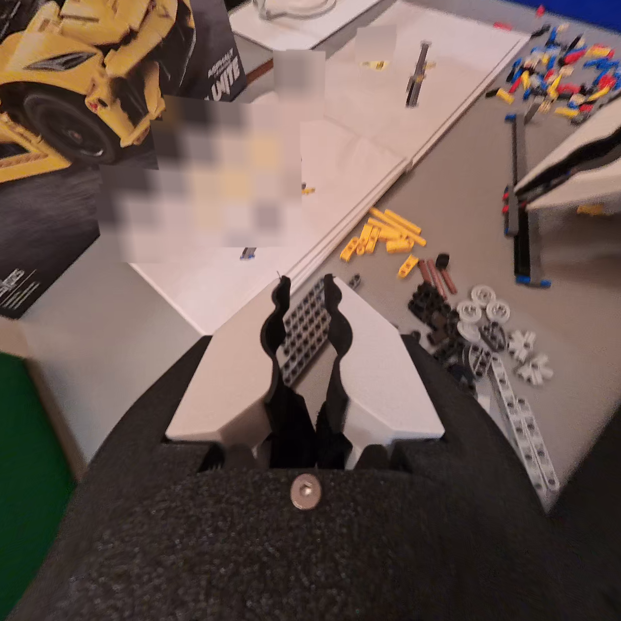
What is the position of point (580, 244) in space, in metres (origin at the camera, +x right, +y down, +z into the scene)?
(0.233, -0.057, 0.225)

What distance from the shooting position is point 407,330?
0.21m

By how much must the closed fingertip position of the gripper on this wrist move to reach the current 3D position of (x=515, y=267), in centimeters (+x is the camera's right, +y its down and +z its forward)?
(17.3, -2.1, 6.7)

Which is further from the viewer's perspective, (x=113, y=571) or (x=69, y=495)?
(x=69, y=495)

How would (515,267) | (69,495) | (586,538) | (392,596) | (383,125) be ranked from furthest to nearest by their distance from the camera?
1. (383,125)
2. (515,267)
3. (69,495)
4. (586,538)
5. (392,596)

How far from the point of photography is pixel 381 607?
0.04 metres

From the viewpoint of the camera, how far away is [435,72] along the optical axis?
319mm

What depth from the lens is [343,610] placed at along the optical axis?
0.04 meters

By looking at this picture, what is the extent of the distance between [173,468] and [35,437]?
21.9 centimetres

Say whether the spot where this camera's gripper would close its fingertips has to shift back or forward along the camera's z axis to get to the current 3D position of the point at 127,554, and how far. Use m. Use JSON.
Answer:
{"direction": "back", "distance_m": 0.111}

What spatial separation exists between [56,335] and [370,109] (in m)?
0.40

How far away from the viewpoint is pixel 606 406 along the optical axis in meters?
0.18

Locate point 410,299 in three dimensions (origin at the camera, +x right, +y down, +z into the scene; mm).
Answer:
(85, -9, 221)

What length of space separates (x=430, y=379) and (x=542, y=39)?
1.679 ft

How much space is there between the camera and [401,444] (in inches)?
2.45

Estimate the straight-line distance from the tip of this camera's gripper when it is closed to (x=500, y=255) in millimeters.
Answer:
186

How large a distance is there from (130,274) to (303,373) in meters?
0.20

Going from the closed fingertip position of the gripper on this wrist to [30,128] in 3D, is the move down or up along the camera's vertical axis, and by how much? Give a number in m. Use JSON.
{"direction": "up", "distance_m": 0.124}

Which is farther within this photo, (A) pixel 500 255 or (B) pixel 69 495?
(A) pixel 500 255

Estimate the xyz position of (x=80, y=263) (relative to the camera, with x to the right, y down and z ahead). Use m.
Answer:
(-0.234, -0.048, 0.264)

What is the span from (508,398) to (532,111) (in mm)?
294

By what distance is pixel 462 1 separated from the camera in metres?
0.38

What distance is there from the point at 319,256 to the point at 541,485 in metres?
0.22

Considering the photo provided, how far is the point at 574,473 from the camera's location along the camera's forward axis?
16.7 centimetres

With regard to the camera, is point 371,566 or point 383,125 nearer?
point 371,566

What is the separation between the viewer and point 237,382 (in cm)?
7.7

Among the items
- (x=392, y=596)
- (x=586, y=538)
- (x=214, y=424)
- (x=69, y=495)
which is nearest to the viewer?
(x=392, y=596)
